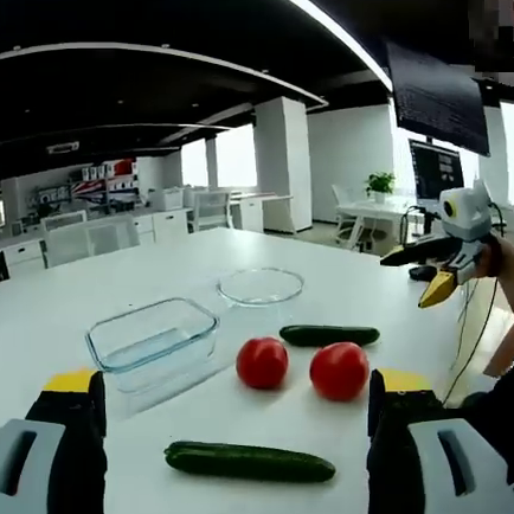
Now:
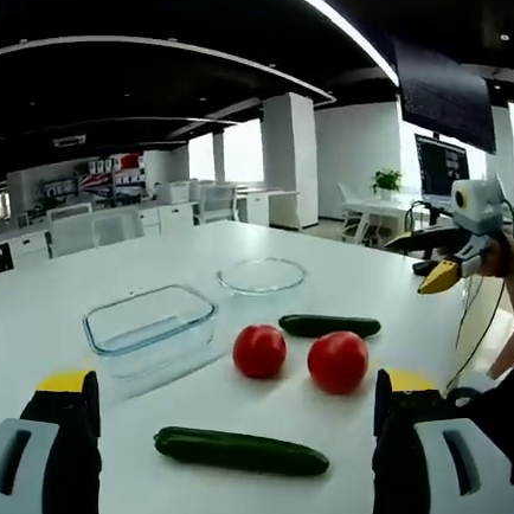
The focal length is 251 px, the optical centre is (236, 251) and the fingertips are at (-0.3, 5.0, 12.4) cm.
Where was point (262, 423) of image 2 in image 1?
[266, 434]
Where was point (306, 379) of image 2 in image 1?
[308, 389]
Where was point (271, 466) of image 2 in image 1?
[277, 475]
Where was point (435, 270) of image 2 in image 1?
[433, 282]
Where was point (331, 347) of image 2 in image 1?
[332, 358]
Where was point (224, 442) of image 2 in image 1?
[231, 454]
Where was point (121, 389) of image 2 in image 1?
[126, 403]
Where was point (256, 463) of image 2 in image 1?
[262, 473]
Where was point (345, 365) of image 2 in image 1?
[346, 375]
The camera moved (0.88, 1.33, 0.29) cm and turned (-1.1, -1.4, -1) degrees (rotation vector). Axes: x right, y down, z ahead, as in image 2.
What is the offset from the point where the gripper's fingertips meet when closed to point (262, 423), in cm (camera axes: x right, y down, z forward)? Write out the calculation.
In image 1: (266, 434)
Lens distortion: too large to triangulate
Depth by eye ≈ 22.5 cm
Right of the camera ≈ 2.7 cm
Down from the camera ≈ 18.7 cm
Offset = (right, down, depth) - fingertips = (2.7, 18.7, 22.5) - (-0.3, 5.0, 12.4) = (3.0, 13.7, 10.1) cm
Is that point where the fingertips would close? no
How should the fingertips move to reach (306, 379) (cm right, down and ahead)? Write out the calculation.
In image 1: (308, 389)
Lens distortion: too large to triangulate
Depth by eye ≈ 28.4 cm
Right of the camera ≈ 8.9 cm
Down from the camera ≈ 16.5 cm
Offset = (right, down, depth) - fingertips = (8.9, 16.5, 28.4) - (-0.3, 5.0, 12.4) = (9.2, 11.5, 16.0) cm
Is that point where the fingertips would close? no
